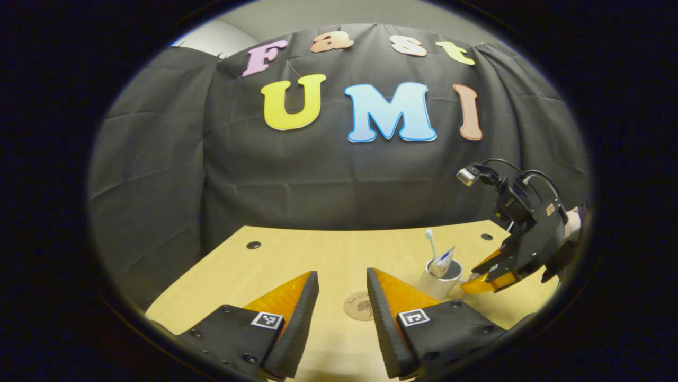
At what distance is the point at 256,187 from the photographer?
81.6 cm

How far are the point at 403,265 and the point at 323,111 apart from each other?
810mm

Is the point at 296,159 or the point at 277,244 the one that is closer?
the point at 277,244

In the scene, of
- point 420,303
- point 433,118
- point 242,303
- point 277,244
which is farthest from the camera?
point 433,118

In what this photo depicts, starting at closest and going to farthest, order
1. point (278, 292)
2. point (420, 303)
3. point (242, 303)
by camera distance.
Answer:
point (420, 303) → point (278, 292) → point (242, 303)

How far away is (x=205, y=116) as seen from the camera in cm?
77.4

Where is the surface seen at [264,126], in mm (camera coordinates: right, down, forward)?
(-392, -429, 762)

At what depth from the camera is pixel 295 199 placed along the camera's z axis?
80.9 centimetres

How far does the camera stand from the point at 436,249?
0.49 m

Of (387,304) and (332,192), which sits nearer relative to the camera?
(387,304)

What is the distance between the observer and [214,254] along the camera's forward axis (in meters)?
0.48

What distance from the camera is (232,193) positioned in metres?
0.83

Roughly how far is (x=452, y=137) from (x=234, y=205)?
4.151 ft

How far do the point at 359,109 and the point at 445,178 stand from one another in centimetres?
57.3

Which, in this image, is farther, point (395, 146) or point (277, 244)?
point (395, 146)

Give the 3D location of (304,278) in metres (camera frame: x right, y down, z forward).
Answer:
(-0.028, 0.074, 0.123)

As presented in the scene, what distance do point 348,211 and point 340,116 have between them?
0.52 m

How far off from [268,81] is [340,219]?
3.267ft

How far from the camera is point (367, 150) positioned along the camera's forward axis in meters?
0.74

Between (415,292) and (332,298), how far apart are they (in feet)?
1.02

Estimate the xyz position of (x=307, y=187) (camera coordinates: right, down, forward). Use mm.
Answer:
(-147, -58, 794)

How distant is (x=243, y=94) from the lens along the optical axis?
0.74 m

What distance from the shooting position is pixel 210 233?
0.89 meters
